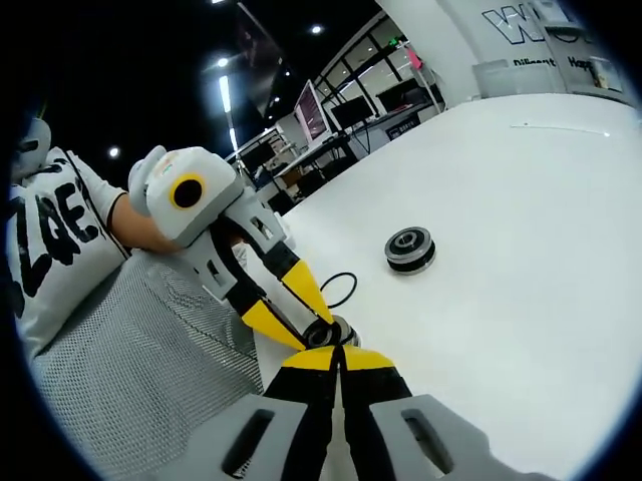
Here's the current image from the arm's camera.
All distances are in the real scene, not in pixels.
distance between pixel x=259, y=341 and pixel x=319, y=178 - 3381 millimetres
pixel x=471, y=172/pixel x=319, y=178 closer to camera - pixel x=471, y=172
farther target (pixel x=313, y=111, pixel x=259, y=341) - pixel x=313, y=111
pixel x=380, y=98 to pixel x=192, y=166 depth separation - 2728 millimetres
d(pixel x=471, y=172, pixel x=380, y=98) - 3583 millimetres
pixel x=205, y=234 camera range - 158 millimetres
